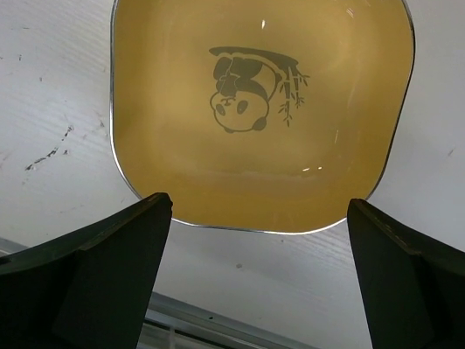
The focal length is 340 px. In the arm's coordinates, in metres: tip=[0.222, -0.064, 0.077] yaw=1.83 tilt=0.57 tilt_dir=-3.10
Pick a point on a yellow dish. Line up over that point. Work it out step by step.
Yellow dish: pixel (262, 65)
Going straight down, the gripper lands at: (247, 158)
Error right in the picture ~ 0.010 m
Error up in the picture ~ 0.055 m
Picture right, in the arm's axes = (cos(yaw), sin(yaw)) = (cos(1.83), sin(1.83)) = (-0.256, 0.967)
Picture up, in the arm's axes = (-sin(yaw), cos(yaw)) = (-0.967, -0.256)
Move = error right * picture right + error up * picture up = 0.010 * (-0.256, 0.967) + 0.055 * (-0.967, -0.256) = (-0.056, -0.004) m
Target = tip + move = (0.222, -0.064) + (-0.056, -0.004) = (0.166, -0.068) m
Length of the move = sqrt((-0.056)**2 + (-0.004)**2) = 0.056 m
Lined up already (within 0.02 m)? 0.056 >= 0.02, so no
